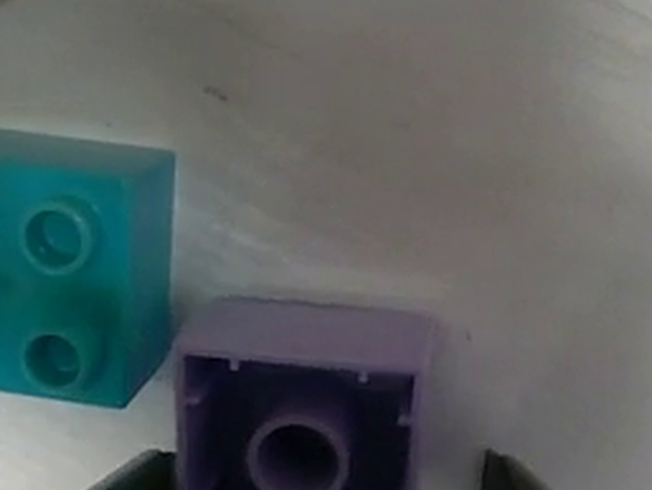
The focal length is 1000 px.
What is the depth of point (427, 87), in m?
0.131
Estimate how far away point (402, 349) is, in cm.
12.9
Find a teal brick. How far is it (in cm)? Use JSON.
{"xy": [29, 237], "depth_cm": 12.1}
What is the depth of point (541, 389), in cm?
14.5
